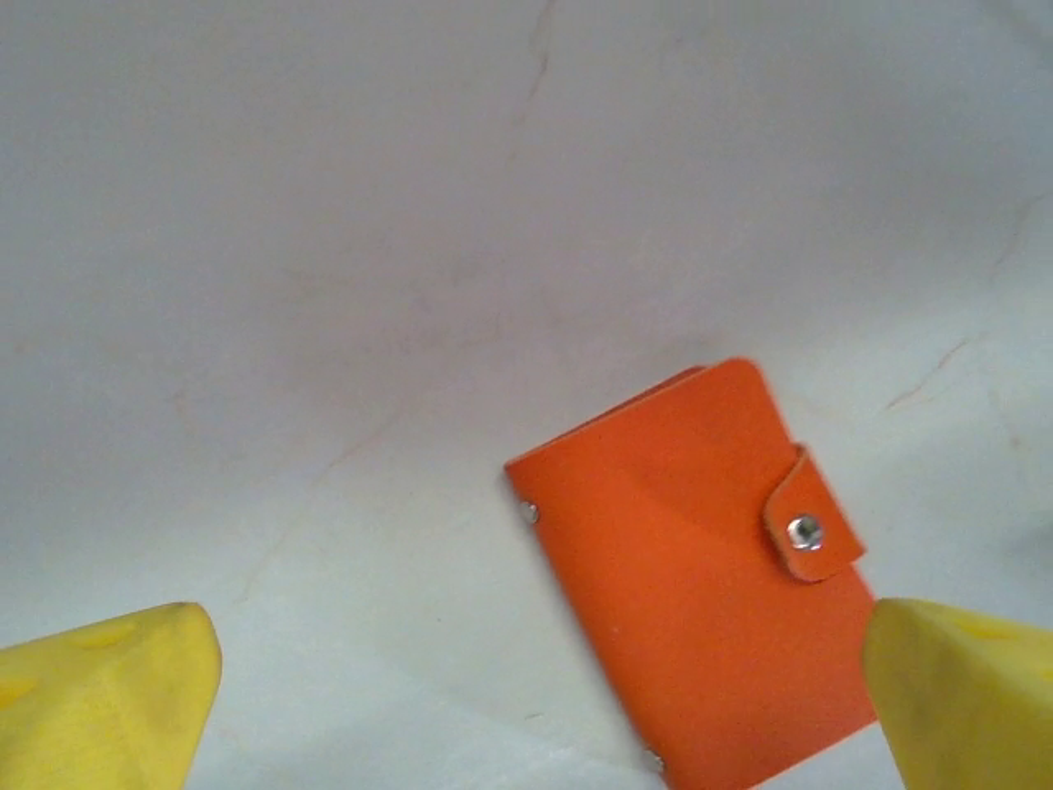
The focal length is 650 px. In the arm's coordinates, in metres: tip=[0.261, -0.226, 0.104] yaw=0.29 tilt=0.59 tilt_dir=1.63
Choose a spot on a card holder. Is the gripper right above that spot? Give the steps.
Card holder: pixel (700, 568)
Spot straight below the gripper: (491, 558)
Error right in the image ≈ 0.055 m
Error up in the image ≈ -0.003 m
Image right, in the arm's axes = (cos(yaw), sin(yaw)) = (cos(0.29), sin(0.29)) = (0.958, 0.286)
Image up, in the arm's axes = (-sin(yaw), cos(yaw)) = (-0.286, 0.958)
Move = error right × image right + error up × image up = 0.055 × (0.958, 0.286) + (-0.003) × (-0.286, 0.958) = (0.054, 0.013) m
Target = tip + move = (0.261, -0.226) + (0.054, 0.013) = (0.315, -0.213) m
Length of the move = √(0.054² + 0.013²) = 0.056 m
Lined up (within 0.02 m)? 0.056 ≥ 0.02, so no
